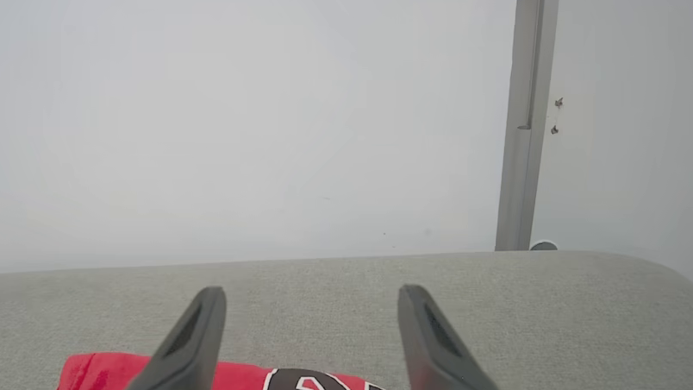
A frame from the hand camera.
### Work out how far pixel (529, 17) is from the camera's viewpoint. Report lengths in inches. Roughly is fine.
Depth: 25 in.

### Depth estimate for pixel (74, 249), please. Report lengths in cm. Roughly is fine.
It's about 76 cm away.

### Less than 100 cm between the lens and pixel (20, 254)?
yes

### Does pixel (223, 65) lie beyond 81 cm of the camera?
no

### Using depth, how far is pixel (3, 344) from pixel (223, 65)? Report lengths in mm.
Somewhere around 459 mm.

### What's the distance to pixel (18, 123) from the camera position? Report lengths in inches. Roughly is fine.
It's roughly 26 in from the lens.

